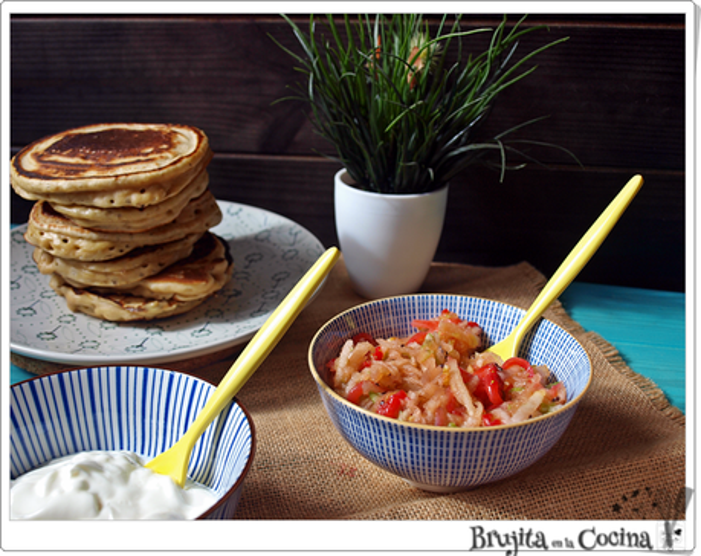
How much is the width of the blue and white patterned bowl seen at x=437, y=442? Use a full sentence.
Measured across, the blue and white patterned bowl seen at x=437, y=442 comes to 11.0 cm.

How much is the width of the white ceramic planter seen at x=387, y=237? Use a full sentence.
Measured across, the white ceramic planter seen at x=387, y=237 comes to 7.2 cm.

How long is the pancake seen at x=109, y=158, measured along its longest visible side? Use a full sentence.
In the real world, the longest dimension of the pancake seen at x=109, y=158 is about 11.0 cm.

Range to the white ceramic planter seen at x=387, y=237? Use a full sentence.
Along the camera's viewing axis, the white ceramic planter seen at x=387, y=237 is 57.6 cm out.

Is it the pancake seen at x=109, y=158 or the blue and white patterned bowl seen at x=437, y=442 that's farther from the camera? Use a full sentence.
Ranking the pancake seen at x=109, y=158 and the blue and white patterned bowl seen at x=437, y=442 by depth, the farther comes out as the pancake.

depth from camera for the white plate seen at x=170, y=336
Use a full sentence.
Relative to the camera, the white plate seen at x=170, y=336 sits at a depth of 51.8 cm.

